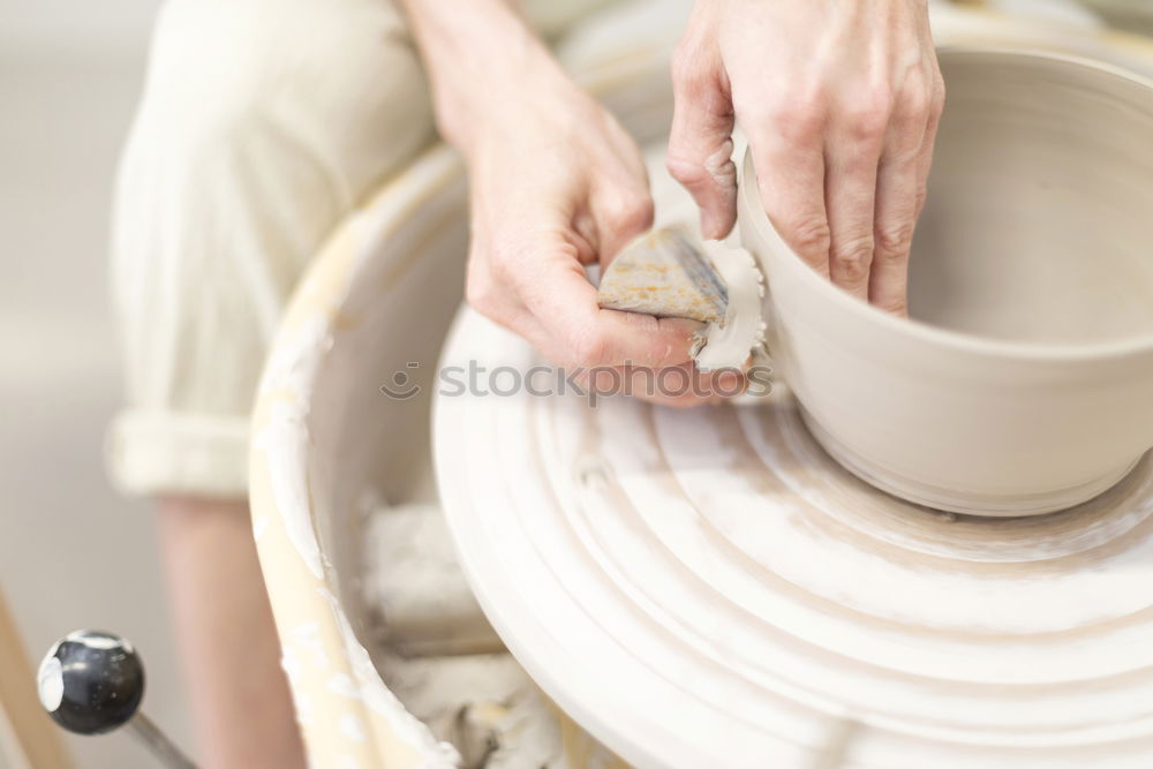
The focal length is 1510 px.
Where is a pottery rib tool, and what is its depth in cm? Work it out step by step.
Position in the image: (692, 291)
Opposite edges: (619, 254), (763, 329)
Size in the image = √((763 − 619)² + (329 − 254)²) = 162 px
True size ≈ 5.9 cm
Depth = focal length × true size ÷ size in the image = 1510 × 5.9 ÷ 162 = 55.0 cm
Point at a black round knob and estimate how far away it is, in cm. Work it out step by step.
Position in the image: (91, 681)
Opposite edges: (40, 700), (141, 664)
Size in the image = √((141 − 40)² + (700 − 664)²) = 107 px
True size ≈ 4.2 cm
Depth = focal length × true size ÷ size in the image = 1510 × 4.2 ÷ 107 = 59.3 cm
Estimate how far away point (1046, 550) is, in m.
0.554
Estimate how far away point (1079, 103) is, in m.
0.616
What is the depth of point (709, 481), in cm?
58.6
